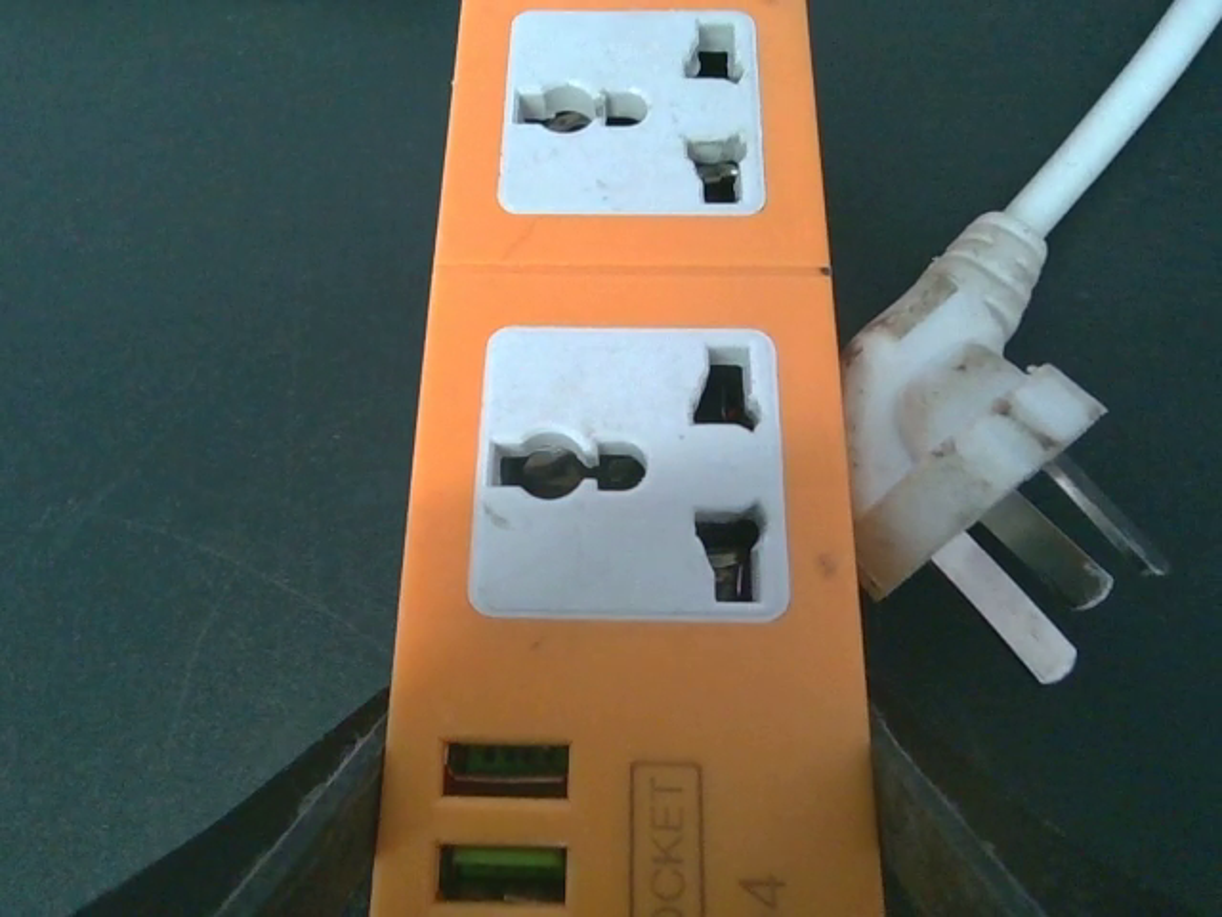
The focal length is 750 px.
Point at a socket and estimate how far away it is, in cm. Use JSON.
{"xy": [631, 106], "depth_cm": 9.9}
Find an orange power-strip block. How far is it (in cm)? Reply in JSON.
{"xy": [638, 746], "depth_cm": 7.3}
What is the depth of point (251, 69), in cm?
16.6
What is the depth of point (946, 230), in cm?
11.7
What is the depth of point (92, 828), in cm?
12.8
